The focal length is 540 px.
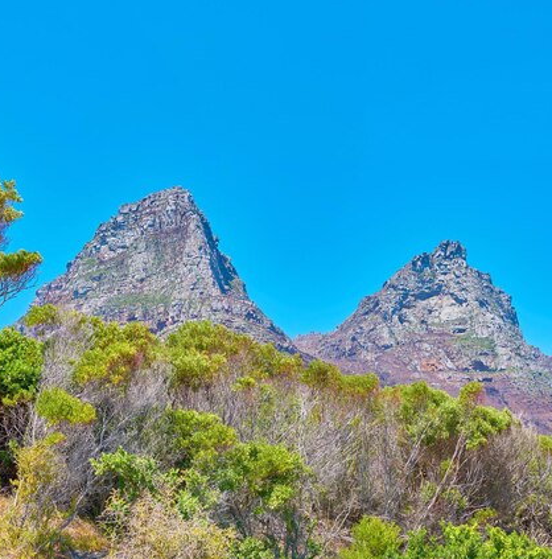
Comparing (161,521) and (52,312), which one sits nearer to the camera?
(161,521)

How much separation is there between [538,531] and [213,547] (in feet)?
59.5

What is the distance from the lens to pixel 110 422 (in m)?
15.7

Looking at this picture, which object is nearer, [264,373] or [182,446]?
[182,446]

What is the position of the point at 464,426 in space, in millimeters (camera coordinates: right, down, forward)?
(6756, 5259, 19936)

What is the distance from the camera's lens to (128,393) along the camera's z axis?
16361mm

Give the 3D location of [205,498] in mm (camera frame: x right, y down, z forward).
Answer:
(-1536, 4729, 11938)

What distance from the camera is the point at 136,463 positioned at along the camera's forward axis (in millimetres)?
11272

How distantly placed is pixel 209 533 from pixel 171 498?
2.89 m

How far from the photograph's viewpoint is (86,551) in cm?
1304

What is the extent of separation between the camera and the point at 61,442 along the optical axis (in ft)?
41.6

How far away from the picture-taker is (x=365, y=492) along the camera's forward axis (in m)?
19.2

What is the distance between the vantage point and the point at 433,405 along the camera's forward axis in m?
20.6

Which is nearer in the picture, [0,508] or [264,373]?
[0,508]

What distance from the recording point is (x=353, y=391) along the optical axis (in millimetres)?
23151

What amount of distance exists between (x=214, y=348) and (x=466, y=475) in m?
11.4

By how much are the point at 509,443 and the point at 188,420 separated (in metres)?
13.3

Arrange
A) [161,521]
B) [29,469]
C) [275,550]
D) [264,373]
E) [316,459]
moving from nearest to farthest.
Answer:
[161,521]
[29,469]
[275,550]
[316,459]
[264,373]

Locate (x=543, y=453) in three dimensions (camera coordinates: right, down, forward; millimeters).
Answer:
(11415, 7432, 23828)

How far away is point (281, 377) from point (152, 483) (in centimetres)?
1379

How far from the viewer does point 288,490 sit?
12183 mm

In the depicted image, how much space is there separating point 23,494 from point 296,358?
1591cm

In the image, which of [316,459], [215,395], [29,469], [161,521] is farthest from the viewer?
[215,395]
